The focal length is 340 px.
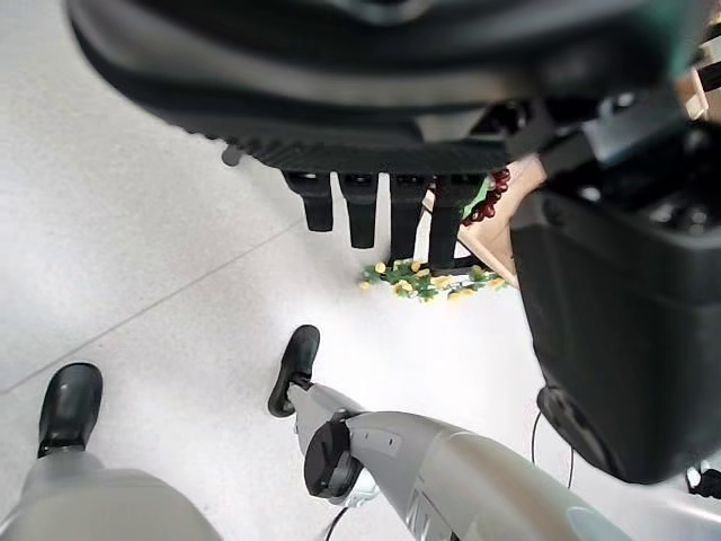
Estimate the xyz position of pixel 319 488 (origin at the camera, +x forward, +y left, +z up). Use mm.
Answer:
(379, 61, -228)

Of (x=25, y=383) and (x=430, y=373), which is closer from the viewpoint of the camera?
(x=25, y=383)

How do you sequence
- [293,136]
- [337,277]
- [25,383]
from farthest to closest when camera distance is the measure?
1. [337,277]
2. [25,383]
3. [293,136]

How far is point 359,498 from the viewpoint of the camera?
39.5 centimetres

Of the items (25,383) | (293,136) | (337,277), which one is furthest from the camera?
(337,277)

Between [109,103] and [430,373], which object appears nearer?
[109,103]

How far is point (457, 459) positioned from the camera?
264 millimetres

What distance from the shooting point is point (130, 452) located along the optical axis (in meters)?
0.528

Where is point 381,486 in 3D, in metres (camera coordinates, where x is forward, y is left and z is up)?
(0.327, -0.006, -0.195)

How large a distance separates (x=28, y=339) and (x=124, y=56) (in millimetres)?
636

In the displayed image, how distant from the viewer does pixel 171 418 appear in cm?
55.8

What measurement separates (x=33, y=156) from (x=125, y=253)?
17.4 cm

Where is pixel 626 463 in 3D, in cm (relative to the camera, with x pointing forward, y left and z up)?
(6.4, -4.7, -3.4)

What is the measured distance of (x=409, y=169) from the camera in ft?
0.270

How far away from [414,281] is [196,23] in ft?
2.159

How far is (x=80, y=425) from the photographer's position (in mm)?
490

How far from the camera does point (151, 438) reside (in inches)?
21.37

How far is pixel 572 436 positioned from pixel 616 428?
0.52 inches

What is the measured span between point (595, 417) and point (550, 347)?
0.015 m

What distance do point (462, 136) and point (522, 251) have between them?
0.026 meters

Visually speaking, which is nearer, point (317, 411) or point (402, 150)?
point (402, 150)

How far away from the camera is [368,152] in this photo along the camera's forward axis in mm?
72

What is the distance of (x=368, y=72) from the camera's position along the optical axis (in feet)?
0.151
